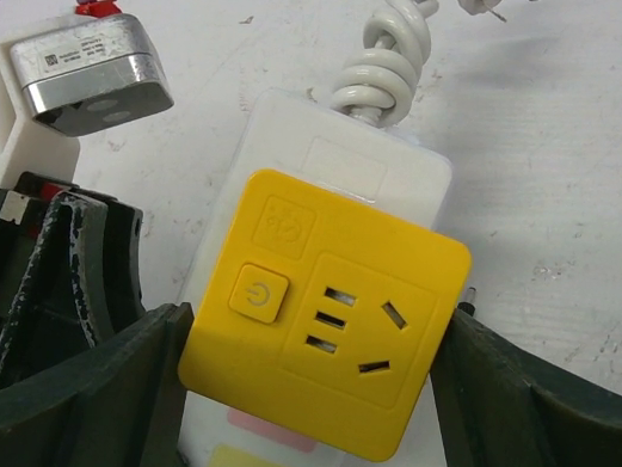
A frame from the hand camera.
How far is point (7, 415) from where the picture was taken, in cm?
Answer: Depth: 7.0 centimetres.
I'm wondering how far the yellow plug at pixel (331, 313) is from point (414, 244). Give it in cm.
Answer: It comes to 2.6 centimetres.
How far away does the yellow plug at pixel (331, 313) sit from the point where this was shot, in cm?
Answer: Looks like 12.3 centimetres.
Looking at this photo, what's the depth of point (294, 194), in cm?
Answer: It's about 12.6 centimetres away.
In this picture, how far from the camera is point (258, 449), in cm?
Answer: About 18.1 centimetres.
Taking depth into account, what's the distance between point (506, 346) and point (7, 415), in cm?
Answer: 8.9 centimetres
How much more distant than point (593, 437) is point (414, 244), in cm?
Answer: Point (414, 244) is farther by 6.1 centimetres.
